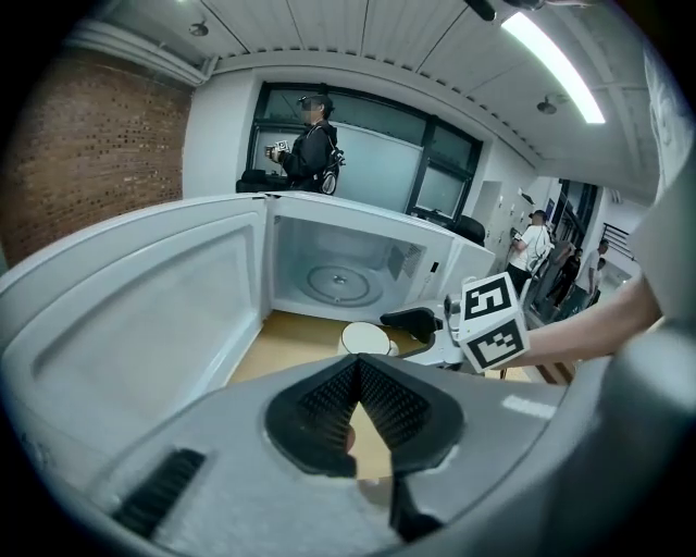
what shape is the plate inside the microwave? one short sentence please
the plate inside the microwave is round.
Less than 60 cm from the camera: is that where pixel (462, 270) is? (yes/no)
Yes
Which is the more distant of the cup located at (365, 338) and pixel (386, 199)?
Pixel (386, 199)
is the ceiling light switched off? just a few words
no, it's on
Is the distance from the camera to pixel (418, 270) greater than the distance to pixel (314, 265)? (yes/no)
No
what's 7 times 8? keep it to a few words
it's 56
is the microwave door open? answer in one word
yes
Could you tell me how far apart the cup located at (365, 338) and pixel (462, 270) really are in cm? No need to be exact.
22 cm
